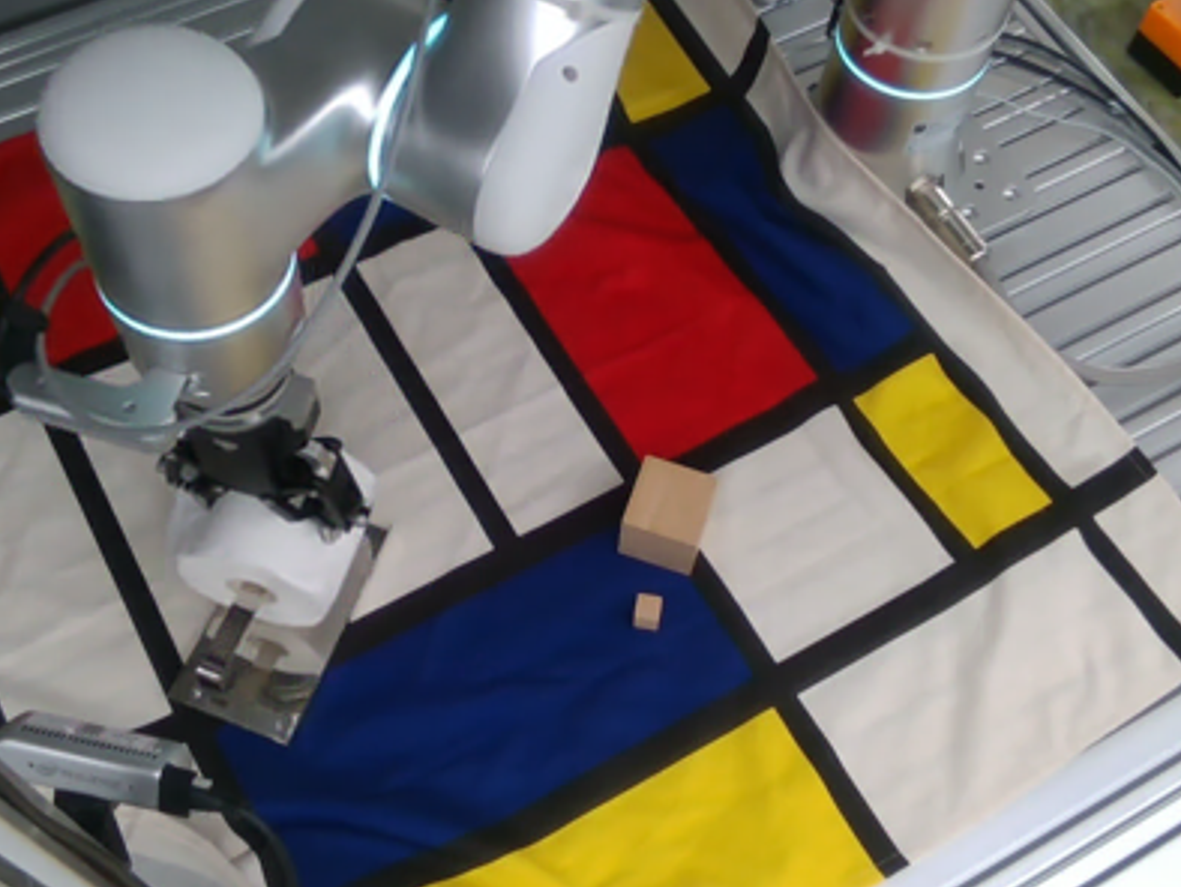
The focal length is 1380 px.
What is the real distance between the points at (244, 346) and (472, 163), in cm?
16.2
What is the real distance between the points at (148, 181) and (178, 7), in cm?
7.4
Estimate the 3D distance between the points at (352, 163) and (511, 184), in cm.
8.0
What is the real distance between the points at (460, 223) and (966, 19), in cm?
52.5
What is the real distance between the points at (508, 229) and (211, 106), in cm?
15.3
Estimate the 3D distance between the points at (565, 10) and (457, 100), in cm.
6.4
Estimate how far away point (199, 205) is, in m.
0.598
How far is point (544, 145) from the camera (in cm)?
63.2
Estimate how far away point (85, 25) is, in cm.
56.6
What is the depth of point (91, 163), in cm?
56.7
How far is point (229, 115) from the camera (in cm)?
57.3
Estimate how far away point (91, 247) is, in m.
0.633
